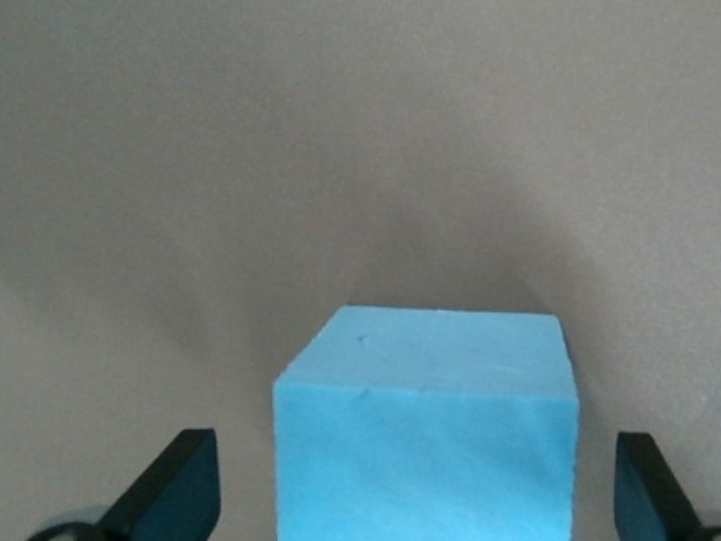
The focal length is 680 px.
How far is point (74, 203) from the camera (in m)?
0.195
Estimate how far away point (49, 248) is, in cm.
19.7
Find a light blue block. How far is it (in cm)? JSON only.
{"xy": [428, 423], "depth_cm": 13.3}
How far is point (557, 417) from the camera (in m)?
0.132
